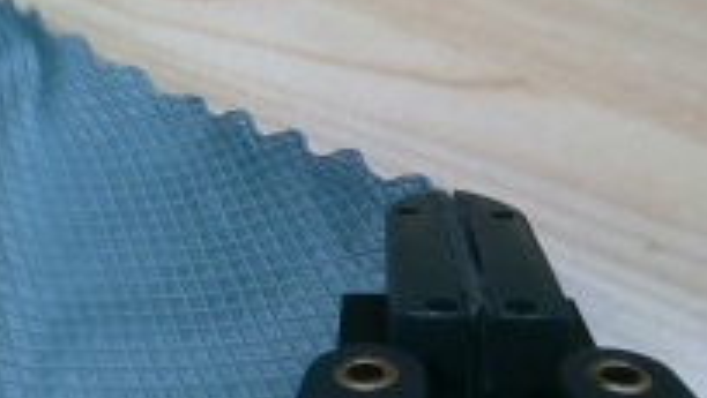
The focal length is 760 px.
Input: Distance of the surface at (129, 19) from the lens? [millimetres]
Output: Maybe 171 mm.
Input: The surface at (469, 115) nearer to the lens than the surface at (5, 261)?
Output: no
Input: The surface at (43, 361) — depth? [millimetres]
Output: About 109 mm from the camera.
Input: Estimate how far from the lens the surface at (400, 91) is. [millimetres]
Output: Its depth is about 153 mm.
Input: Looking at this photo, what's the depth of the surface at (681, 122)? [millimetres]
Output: About 144 mm.
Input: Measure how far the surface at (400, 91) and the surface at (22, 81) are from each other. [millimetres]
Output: Around 76 mm, point to point.
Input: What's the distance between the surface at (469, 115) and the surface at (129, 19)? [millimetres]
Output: About 79 mm apart.
